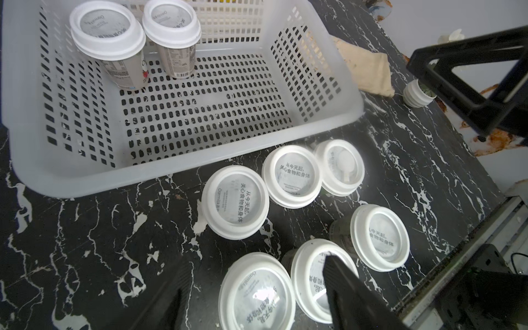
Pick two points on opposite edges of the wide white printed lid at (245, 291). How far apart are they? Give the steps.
True span ≈ 6.9 cm
Edge pixels: (220, 291), (293, 291)
Apparent span = 293 − 220 = 73 px
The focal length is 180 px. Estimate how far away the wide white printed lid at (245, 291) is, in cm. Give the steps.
Depth = focal length × true span / apparent span = 180 × 6.9 / 73 = 17.0 cm
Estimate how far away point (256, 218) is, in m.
0.184
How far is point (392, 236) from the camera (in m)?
0.228
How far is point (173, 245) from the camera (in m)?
0.223
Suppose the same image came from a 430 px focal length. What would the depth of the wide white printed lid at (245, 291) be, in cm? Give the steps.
Depth = focal length × true span / apparent span = 430 × 6.9 / 73 = 40.6 cm
